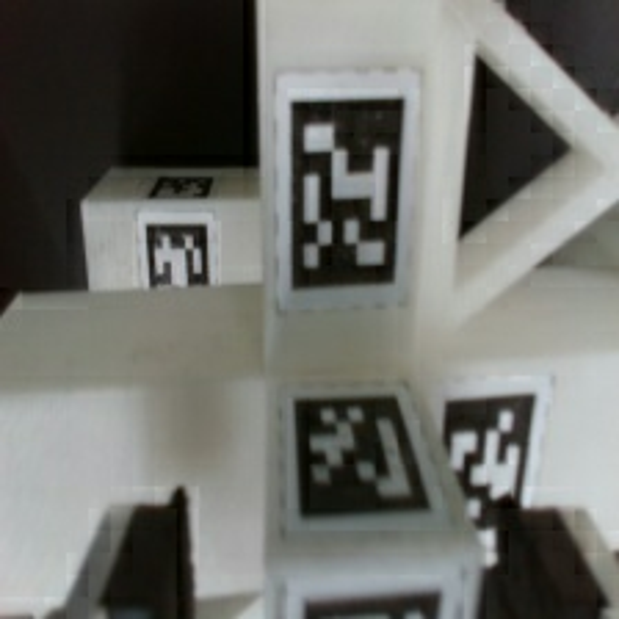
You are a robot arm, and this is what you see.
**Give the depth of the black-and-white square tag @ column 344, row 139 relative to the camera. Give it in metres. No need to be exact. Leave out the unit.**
0.08

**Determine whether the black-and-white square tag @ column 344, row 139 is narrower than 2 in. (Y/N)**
Y

